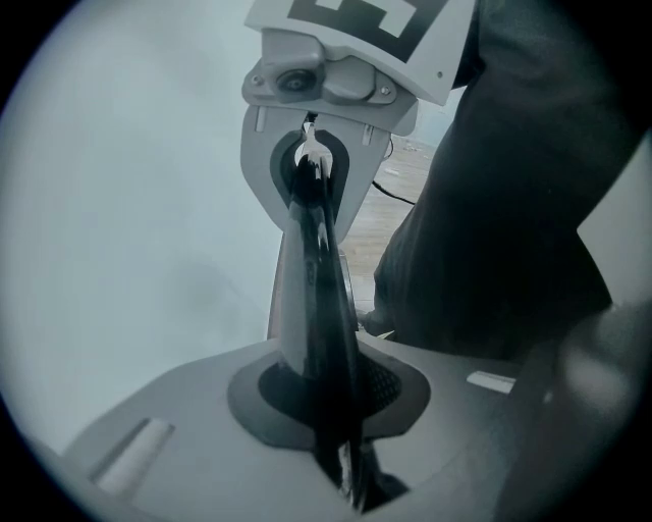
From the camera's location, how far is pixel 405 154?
124.38 inches

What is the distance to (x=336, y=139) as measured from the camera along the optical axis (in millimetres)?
80

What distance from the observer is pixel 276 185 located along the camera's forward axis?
0.312 ft

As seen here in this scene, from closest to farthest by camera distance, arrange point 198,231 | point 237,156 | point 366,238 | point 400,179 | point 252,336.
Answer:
1. point 198,231
2. point 237,156
3. point 252,336
4. point 366,238
5. point 400,179

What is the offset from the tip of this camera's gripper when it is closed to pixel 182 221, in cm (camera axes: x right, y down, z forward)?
(-34.0, -13.6, 17.2)

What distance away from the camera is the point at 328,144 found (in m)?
0.087

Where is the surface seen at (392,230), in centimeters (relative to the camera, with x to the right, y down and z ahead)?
(70.1, -26.7, 148.8)

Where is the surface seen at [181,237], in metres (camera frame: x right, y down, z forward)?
(-0.332, -0.046, 0.282)

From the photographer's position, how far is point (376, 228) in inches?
58.32

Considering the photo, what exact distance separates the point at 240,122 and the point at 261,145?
682 millimetres

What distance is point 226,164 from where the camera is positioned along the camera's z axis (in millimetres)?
433

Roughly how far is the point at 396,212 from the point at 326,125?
187.7cm

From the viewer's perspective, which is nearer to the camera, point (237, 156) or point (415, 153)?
point (237, 156)

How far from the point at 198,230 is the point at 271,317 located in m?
0.695

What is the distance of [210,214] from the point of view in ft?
1.273

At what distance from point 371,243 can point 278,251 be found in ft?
2.665

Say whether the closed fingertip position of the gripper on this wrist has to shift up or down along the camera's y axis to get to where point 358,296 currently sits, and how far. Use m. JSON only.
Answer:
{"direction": "down", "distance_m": 0.238}

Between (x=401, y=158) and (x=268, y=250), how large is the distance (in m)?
3.605

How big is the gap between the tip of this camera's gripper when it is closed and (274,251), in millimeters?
1022

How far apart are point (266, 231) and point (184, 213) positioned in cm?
62.2

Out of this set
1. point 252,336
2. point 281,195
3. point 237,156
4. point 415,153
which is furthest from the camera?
point 415,153

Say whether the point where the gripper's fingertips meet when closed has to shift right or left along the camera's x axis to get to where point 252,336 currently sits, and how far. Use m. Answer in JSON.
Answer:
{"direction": "left", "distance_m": 0.351}

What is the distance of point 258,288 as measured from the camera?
0.771m

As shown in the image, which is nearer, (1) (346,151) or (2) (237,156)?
(1) (346,151)

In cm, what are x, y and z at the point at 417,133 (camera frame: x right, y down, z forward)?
(285.6, -381.4, 353.2)

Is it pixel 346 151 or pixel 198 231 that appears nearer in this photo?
pixel 346 151

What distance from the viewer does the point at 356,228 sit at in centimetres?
145.4
